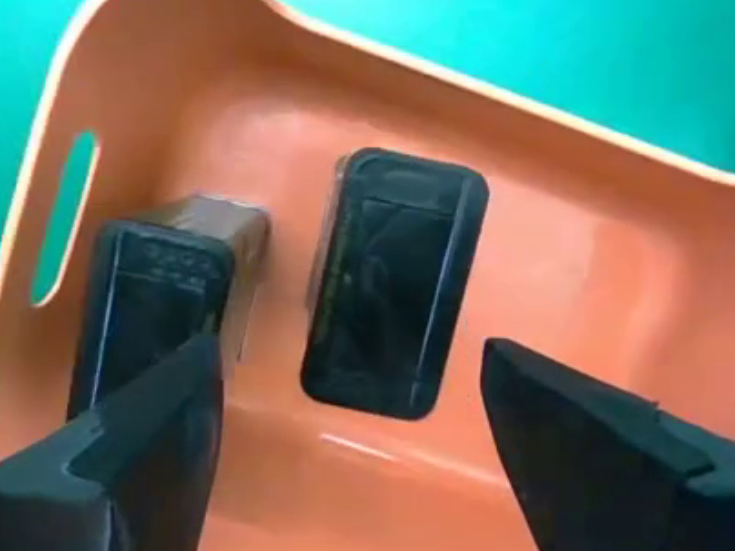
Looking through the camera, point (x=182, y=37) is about 15 cm away.
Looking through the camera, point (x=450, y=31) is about 20 cm away.
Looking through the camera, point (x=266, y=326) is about 21 cm away.
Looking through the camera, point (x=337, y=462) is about 21 cm away.
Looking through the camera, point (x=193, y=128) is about 19 cm away.
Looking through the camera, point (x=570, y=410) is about 8 cm away.
